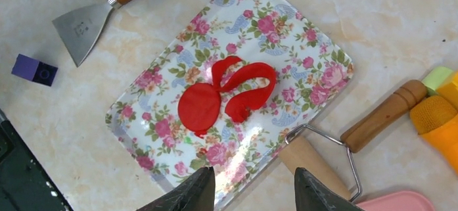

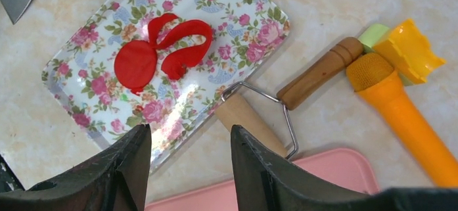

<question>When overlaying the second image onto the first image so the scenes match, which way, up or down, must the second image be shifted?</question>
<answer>down</answer>
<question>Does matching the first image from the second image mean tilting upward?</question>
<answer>yes</answer>
